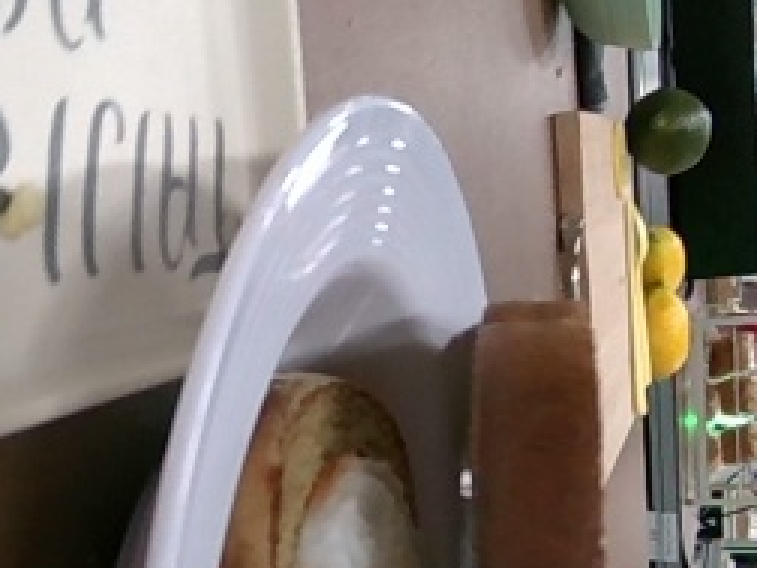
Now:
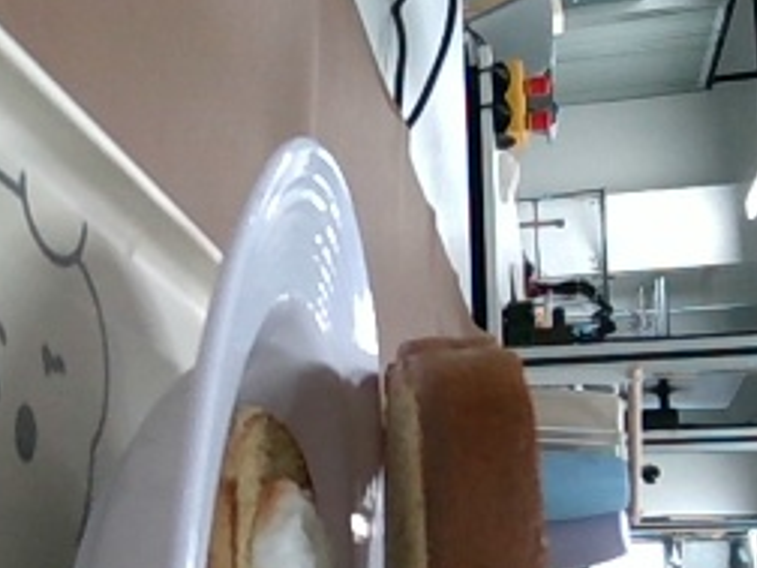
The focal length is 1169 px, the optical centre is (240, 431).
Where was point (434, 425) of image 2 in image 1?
moved
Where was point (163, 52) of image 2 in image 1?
out of view
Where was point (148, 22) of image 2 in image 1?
out of view
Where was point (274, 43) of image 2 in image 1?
out of view
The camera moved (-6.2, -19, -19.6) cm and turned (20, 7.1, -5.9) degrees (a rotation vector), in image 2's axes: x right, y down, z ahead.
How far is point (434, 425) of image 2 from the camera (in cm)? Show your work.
Same point in image 1: it moved, so can't triangulate
Depth ~ 22.0 cm
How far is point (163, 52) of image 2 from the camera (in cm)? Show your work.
Same point in image 1: out of view, so can't triangulate
Depth ~ 31.7 cm
